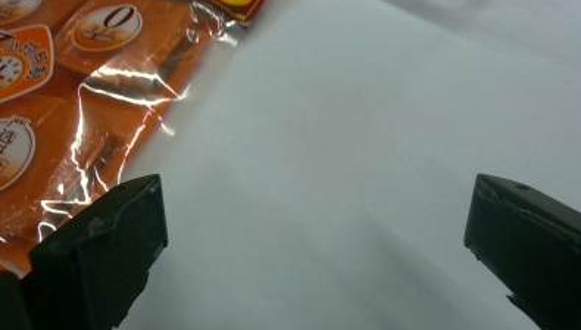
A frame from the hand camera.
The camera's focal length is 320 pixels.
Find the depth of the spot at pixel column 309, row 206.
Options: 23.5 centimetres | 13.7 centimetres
13.7 centimetres
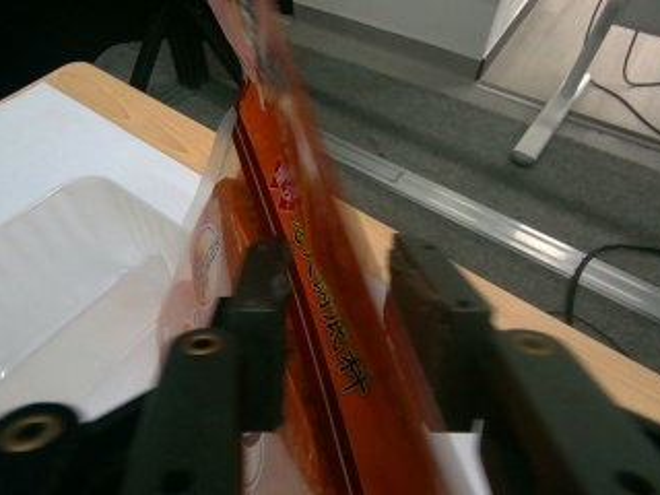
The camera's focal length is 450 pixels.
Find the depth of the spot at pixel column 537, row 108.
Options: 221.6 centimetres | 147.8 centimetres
147.8 centimetres
